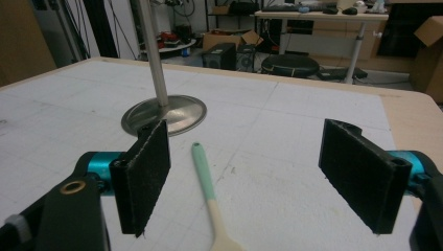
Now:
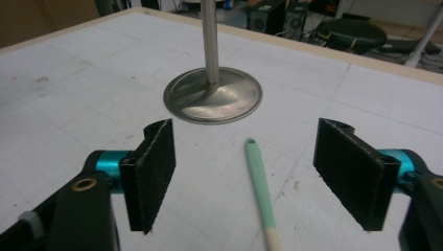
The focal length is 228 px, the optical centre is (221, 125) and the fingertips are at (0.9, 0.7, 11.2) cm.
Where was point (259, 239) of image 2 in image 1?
[203, 210]
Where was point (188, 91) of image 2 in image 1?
[143, 115]
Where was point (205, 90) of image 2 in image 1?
[158, 113]
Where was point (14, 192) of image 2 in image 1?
out of view
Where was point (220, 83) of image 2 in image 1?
[171, 106]
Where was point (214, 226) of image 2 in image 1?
[166, 208]
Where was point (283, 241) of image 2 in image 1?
[222, 208]
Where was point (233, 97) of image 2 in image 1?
[181, 115]
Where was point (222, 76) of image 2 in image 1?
[172, 101]
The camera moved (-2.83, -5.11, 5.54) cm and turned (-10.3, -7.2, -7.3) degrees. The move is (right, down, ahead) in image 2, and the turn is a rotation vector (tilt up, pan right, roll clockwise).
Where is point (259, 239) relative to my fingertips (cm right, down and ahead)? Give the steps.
Same point in image 1: (203, 210)
Lens distortion: small
Corrected for the turn = (203, 210) rotated by (10.3, 7.2, 7.3) degrees = (224, 165)
Parallax in y = 165 - 239 = -74 px
Pixels from centre = 165 - 125 = 40 px
Depth = (focal length × move down - pixels from centre × move ahead) / parallax = (228 × (-5.11) - 40 × 5.54) / (-74) = (-1165.08 - 221.6) / (-74) = -1386.68 / (-74) = 18.7 cm
Right of the camera = (x - centre x) × depth / focal length = (259 - 221) × 18.7 / 228 = 3.1 cm
Down from the camera = (y - centre y) × depth / focal length = (239 - 125) × 18.7 / 228 = 9.3 cm
From the fingertips = (right, down, depth) - fingertips = (3.1, 9.3, 18.7) - (0.9, 0.7, 11.2) = (2.2, 8.6, 7.5) cm
Would the fingertips close on that exact spot? no
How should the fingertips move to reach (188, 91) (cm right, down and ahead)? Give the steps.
Same point in image 1: (143, 115)
Lens distortion: small
Corrected for the turn = (143, 115) rotated by (10.3, 7.2, 7.3) degrees = (177, 66)
Parallax in y = 66 - 91 = -25 px
Pixels from centre = 66 - 125 = -59 px
Depth = (focal length × move down - pixels from centre × move ahead) / parallax = (228 × (-5.11) - (-59) × 5.54) / (-25) = (-1165.08 - (-326.86)) / (-25) = -838.22 / (-25) = 33.5 cm
Right of the camera = (x - centre x) × depth / focal length = (188 - 221) × 33.5 / 228 = -4.8 cm
Down from the camera = (y - centre y) × depth / focal length = (91 - 125) × 33.5 / 228 = -5.0 cm
From the fingertips = (right, down, depth) - fingertips = (-4.8, -5.0, 33.5) - (0.9, 0.7, 11.2) = (-5.7, -5.7, 22.3) cm
Would the fingertips close on that exact spot? no
